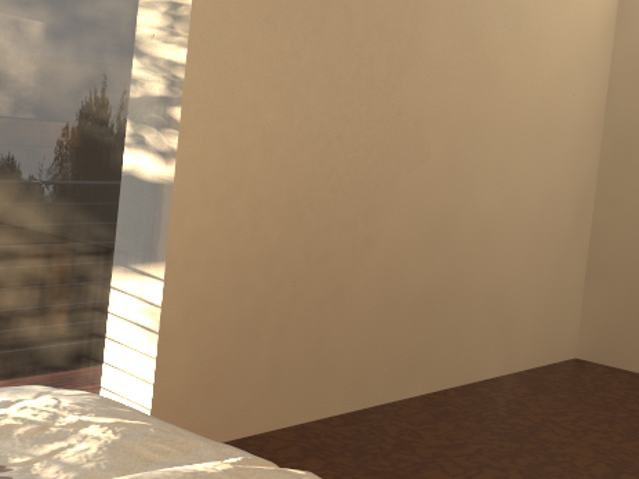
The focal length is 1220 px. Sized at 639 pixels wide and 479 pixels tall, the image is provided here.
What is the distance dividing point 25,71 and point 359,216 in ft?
5.30

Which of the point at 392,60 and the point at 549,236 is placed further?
the point at 549,236

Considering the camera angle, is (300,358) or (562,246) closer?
(300,358)

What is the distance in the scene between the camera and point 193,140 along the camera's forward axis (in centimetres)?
400

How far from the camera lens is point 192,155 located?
4.01 m

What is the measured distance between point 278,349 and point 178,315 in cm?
54

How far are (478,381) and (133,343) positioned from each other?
6.95ft

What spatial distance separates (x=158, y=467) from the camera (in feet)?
7.13

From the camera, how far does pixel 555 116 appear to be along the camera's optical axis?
5809mm

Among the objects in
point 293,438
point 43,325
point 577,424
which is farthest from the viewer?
point 577,424

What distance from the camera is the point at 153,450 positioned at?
7.30 ft

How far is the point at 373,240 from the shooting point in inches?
190

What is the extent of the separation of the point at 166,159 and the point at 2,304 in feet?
2.33

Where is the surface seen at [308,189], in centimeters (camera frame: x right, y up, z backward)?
(-4, 18, -448)

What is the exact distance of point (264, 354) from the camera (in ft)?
14.6

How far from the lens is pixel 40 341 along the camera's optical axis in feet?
12.2

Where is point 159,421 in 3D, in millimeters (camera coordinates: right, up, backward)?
(-298, -342, -2371)

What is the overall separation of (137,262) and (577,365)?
9.80ft

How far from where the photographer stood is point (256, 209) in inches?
168

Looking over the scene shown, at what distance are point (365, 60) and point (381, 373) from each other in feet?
4.25

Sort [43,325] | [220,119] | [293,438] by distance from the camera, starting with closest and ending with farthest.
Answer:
[43,325] → [220,119] → [293,438]

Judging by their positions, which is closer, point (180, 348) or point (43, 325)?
point (43, 325)

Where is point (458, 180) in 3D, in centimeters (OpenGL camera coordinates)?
(60, 26, -524)
